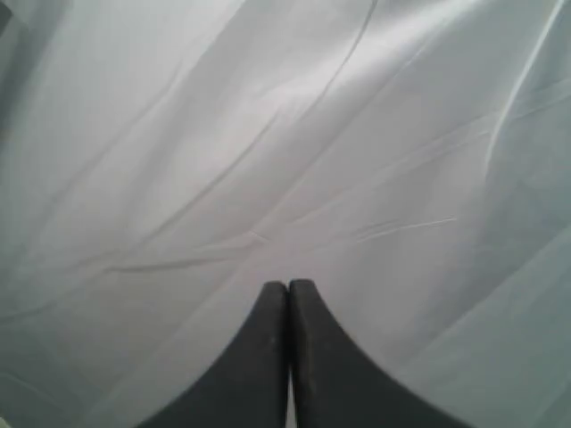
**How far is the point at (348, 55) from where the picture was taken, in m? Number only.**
0.61

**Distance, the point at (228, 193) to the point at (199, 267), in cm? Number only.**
12

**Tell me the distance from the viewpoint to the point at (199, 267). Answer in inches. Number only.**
25

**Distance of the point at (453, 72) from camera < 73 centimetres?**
Yes

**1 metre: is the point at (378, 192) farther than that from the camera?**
No

